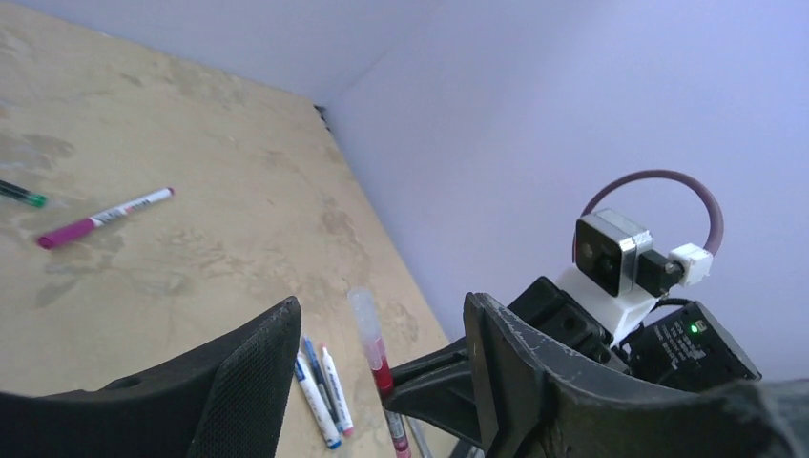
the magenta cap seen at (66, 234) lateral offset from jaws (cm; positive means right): -28
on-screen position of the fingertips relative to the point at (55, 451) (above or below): above
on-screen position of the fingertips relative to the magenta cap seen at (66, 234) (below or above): below
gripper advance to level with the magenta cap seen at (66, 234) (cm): 14
